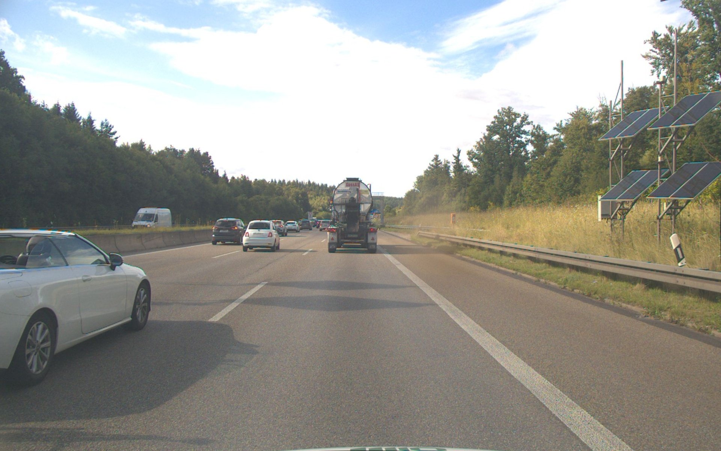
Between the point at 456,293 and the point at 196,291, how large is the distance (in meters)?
5.63

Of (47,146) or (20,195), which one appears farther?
(47,146)

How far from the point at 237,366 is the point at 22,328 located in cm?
215

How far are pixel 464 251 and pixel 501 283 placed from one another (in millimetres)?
13384

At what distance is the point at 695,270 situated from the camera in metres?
10.1

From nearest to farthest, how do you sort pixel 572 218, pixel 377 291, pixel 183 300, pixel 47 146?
1. pixel 183 300
2. pixel 377 291
3. pixel 572 218
4. pixel 47 146

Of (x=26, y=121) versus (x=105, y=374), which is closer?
(x=105, y=374)

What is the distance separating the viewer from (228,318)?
9.61m

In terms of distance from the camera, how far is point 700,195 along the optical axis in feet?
44.8

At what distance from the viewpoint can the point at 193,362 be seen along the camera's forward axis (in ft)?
21.7

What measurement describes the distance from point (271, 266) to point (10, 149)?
45.3m

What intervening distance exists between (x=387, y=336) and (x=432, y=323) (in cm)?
145

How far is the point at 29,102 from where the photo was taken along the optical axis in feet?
234

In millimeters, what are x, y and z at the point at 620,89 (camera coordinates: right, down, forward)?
(7638, -3783, 18192)

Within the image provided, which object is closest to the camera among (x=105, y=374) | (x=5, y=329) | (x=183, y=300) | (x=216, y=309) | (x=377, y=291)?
(x=5, y=329)

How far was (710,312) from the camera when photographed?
9518 millimetres

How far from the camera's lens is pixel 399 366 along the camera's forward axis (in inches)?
250

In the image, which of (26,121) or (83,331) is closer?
(83,331)

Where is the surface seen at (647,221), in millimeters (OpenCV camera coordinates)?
(8420, -23, 18122)

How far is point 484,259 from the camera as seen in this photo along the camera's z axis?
77.7 ft

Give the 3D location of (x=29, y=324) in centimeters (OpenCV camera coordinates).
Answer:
(-304, 88, 548)

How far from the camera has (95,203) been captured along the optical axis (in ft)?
255

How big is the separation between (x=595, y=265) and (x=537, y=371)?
8.88 meters
